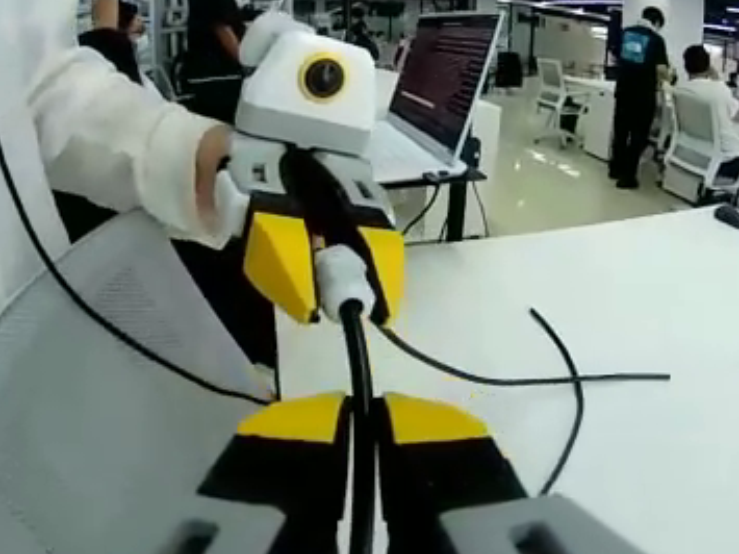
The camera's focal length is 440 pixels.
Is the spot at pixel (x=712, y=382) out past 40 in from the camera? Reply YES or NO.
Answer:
NO.
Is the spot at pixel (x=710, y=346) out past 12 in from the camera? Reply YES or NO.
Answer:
YES.
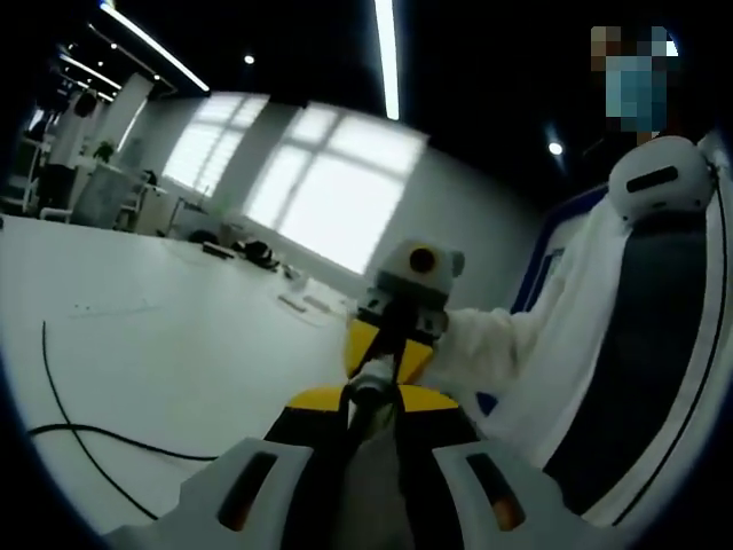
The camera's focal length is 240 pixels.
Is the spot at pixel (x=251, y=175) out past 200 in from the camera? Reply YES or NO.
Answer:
NO.
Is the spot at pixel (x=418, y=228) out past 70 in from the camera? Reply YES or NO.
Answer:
YES.
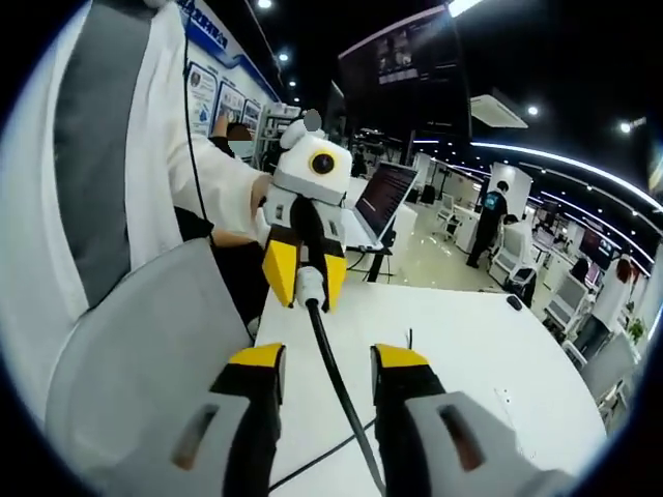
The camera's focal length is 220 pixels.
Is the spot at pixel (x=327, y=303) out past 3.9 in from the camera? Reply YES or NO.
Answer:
YES.
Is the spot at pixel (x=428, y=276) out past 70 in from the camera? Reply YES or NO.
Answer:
YES.
